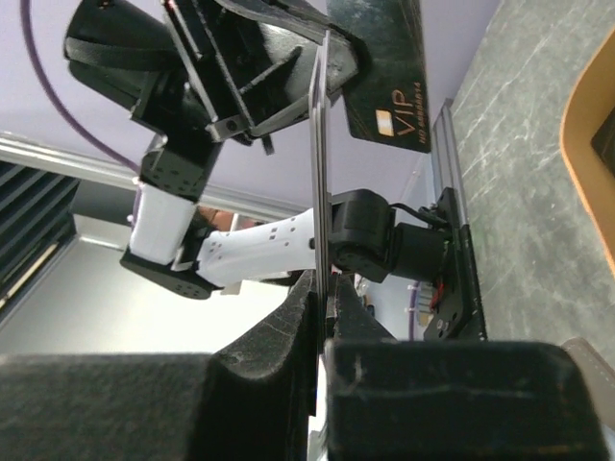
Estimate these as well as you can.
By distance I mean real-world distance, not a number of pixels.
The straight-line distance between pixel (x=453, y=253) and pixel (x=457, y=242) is 0.014 m.
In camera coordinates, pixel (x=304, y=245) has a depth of 0.463 m.
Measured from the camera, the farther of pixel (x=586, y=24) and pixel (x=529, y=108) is pixel (x=529, y=108).
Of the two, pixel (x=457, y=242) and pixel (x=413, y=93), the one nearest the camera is pixel (x=413, y=93).
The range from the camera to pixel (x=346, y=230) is 0.431 m.
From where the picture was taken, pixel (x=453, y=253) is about 0.443 m away.
